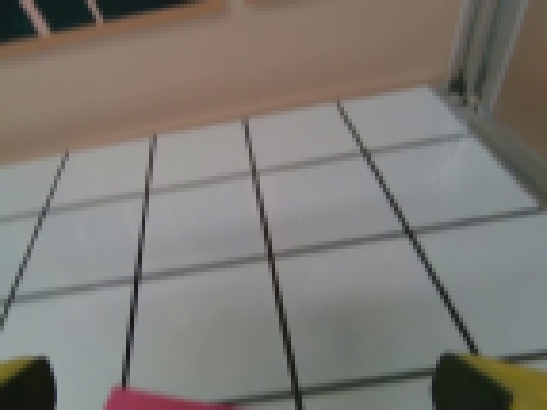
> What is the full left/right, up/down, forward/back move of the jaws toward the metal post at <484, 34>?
Right: 24.6 centimeters / up: 7.2 centimeters / forward: 36.9 centimeters.
